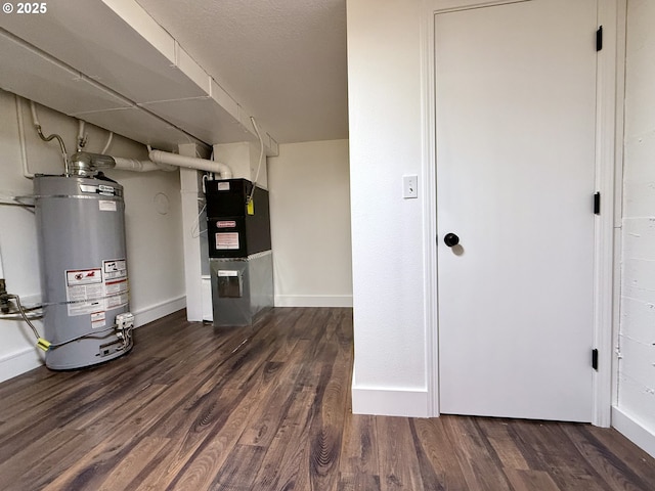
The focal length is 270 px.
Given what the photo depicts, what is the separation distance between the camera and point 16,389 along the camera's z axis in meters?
1.75

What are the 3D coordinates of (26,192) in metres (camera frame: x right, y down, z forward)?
(-2.31, -0.40, 2.04)

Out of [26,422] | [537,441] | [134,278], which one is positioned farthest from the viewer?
[134,278]

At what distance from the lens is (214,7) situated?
141cm

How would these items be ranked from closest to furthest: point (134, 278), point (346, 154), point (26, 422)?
point (26, 422) → point (134, 278) → point (346, 154)

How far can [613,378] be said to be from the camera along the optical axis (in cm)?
125

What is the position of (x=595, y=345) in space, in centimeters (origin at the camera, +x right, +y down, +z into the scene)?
(128, 48, 127)

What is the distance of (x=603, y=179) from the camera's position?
122 centimetres

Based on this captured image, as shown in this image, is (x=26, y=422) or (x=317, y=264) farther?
(x=317, y=264)

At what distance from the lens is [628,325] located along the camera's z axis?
120 cm

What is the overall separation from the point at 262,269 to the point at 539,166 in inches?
111

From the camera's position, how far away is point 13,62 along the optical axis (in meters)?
1.52

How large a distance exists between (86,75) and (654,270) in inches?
125

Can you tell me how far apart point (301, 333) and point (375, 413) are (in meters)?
1.31

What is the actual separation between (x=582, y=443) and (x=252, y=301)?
2.67 meters

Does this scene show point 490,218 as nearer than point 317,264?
Yes

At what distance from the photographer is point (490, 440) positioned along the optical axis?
1.21 metres

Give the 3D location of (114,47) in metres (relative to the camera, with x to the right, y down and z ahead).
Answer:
(-1.17, -1.08, 1.45)

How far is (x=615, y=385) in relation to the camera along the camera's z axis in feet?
4.08

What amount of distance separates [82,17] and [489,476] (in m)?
2.66

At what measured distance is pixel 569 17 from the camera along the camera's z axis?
122 cm

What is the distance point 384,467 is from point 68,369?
92.0 inches

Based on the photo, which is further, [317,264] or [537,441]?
[317,264]
